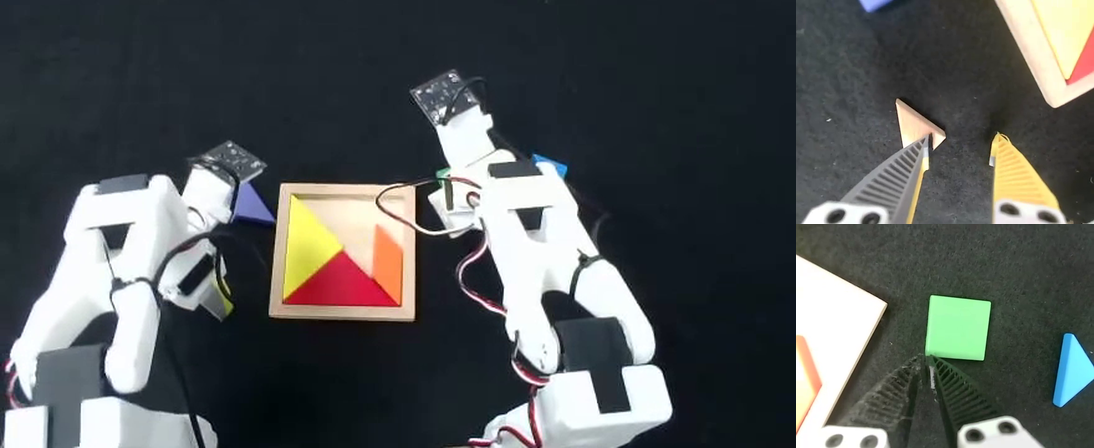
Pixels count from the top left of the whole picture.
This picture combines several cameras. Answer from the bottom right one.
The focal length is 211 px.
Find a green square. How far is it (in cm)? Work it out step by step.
Position in the image: (957, 328)
Edges: (927, 325), (988, 331)
Size in pixels = √((988 - 927)² + (331 - 325)²) = 61 px
Actual size ≈ 3.7 cm
Distance from the camera = focal length · actual size / size in pixels = 211 · 3.7 / 61 = 12.8 cm
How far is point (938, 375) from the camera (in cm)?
11.0
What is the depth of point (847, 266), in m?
0.12
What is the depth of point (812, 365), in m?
0.12
